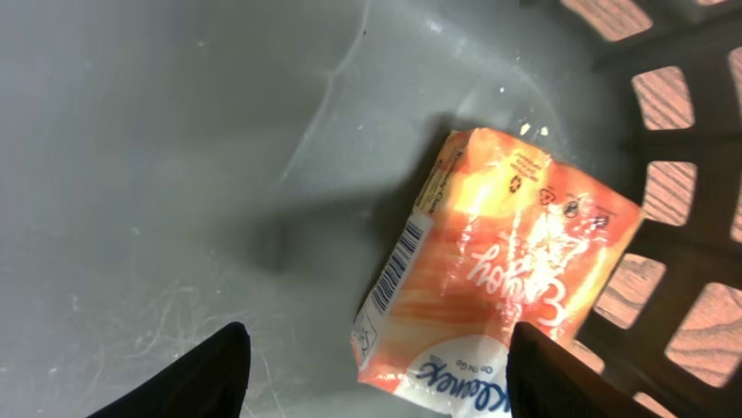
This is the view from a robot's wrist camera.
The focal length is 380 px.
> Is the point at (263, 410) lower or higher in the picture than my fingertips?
lower
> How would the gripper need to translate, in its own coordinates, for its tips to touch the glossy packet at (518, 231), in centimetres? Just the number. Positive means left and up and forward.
[-3.7, 2.7, 1.0]
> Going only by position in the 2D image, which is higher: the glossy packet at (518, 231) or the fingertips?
the glossy packet at (518, 231)
